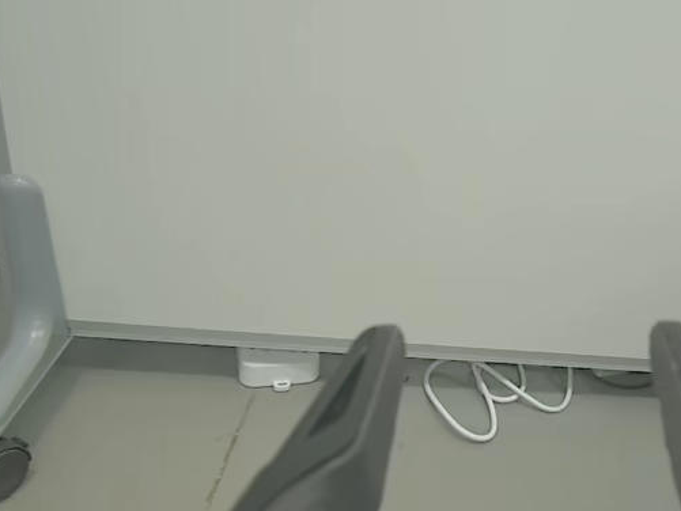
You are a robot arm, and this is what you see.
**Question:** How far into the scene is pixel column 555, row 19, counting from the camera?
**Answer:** Pixel column 555, row 19 sits about 602 mm away.

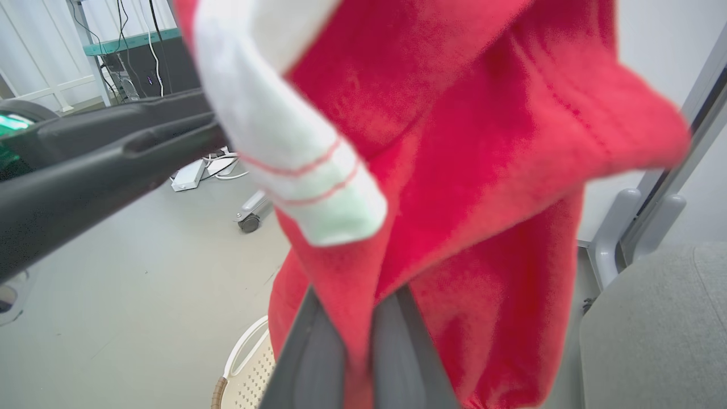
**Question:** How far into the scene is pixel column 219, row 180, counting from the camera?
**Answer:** Pixel column 219, row 180 sits about 1150 mm away.

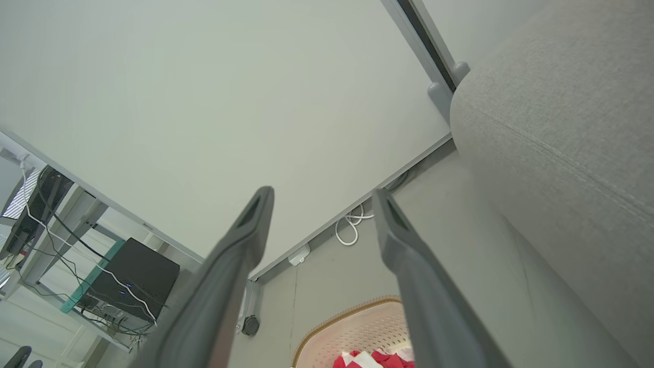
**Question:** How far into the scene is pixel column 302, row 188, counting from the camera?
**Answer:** Pixel column 302, row 188 sits about 807 mm away.

